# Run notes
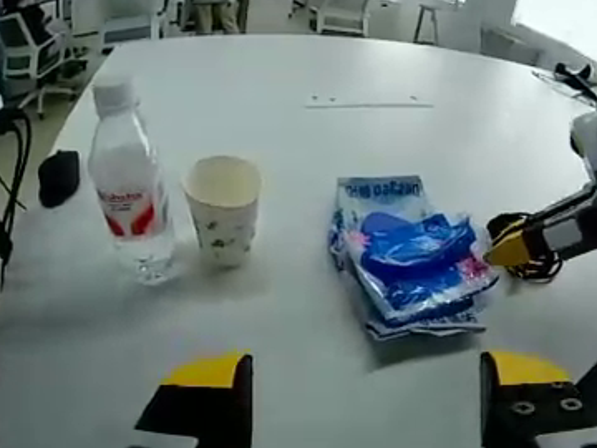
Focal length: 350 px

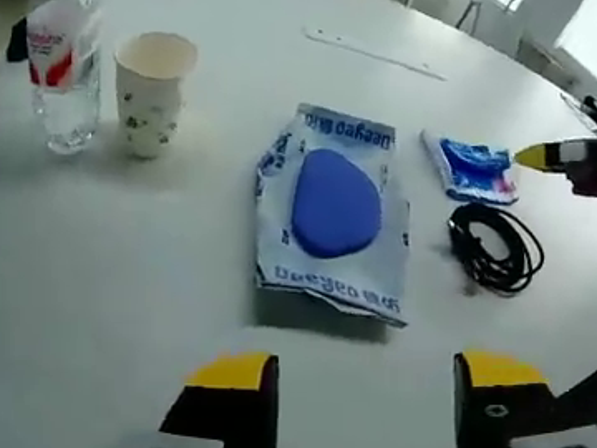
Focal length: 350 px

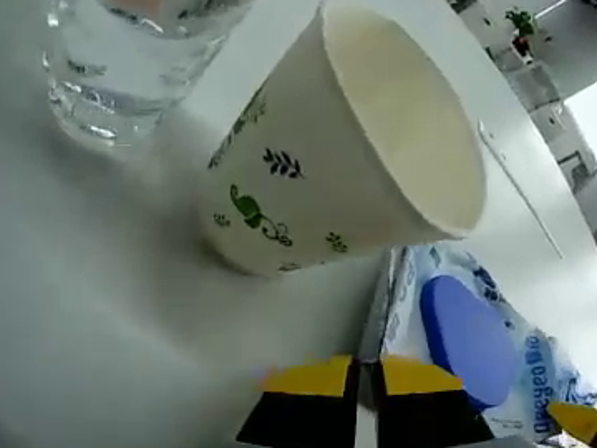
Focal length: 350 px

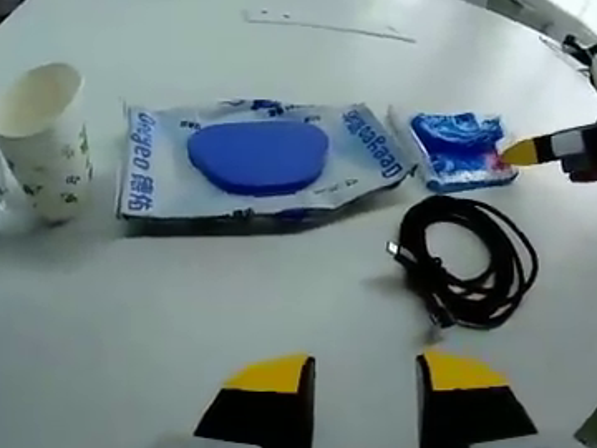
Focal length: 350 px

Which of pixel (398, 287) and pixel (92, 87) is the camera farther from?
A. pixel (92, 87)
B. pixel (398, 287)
A
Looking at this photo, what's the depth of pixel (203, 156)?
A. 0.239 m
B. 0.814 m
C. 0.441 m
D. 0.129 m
A
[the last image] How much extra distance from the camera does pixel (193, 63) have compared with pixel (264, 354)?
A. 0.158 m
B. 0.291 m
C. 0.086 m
A
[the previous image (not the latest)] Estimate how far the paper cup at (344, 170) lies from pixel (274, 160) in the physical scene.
0.020 m
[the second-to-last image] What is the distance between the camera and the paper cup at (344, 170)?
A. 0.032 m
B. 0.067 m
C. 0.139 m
B
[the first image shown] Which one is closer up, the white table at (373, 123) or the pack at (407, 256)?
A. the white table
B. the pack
B
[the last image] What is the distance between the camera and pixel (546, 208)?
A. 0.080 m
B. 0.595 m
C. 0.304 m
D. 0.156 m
C
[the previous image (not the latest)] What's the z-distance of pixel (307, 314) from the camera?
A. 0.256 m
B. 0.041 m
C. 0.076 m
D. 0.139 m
D
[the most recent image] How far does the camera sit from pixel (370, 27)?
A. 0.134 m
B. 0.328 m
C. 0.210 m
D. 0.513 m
D
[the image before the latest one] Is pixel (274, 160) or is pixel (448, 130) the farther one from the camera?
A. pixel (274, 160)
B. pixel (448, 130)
B
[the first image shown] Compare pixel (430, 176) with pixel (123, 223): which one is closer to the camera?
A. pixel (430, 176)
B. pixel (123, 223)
B
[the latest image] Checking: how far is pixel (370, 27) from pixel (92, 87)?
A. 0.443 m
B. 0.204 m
A
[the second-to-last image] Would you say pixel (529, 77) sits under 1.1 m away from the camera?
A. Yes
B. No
B
